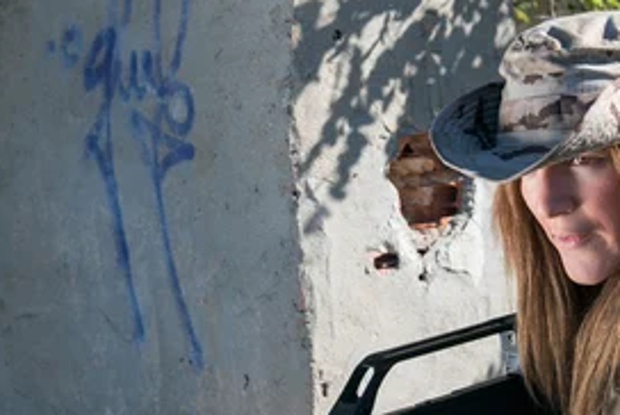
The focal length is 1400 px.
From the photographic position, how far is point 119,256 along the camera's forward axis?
3480mm

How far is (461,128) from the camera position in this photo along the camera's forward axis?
2.00m

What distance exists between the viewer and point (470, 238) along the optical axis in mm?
3256

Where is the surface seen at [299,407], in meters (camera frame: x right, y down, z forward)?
(-0.02, 0.43, 2.99)

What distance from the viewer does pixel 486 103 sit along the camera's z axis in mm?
2035

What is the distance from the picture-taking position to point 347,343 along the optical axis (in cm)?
303

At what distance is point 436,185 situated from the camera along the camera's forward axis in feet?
10.8

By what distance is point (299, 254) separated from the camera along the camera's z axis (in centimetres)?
299

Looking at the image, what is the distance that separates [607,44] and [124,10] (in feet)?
6.09

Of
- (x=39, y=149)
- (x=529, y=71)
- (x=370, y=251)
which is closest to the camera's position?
(x=529, y=71)

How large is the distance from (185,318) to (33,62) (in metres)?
0.94

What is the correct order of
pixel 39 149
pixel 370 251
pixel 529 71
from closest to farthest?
pixel 529 71
pixel 370 251
pixel 39 149

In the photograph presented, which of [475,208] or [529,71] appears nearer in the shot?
[529,71]

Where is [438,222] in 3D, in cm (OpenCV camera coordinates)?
(30, 4, 329)

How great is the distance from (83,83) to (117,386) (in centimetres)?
78

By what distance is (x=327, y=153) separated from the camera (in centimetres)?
305

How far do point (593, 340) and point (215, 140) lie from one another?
154cm

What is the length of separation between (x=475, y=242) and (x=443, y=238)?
3.3 inches

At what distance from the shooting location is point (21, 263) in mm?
3848

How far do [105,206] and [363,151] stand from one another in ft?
2.51

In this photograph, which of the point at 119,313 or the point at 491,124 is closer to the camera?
the point at 491,124

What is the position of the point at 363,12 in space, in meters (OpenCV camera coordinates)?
(0.12, -0.44, 3.13)
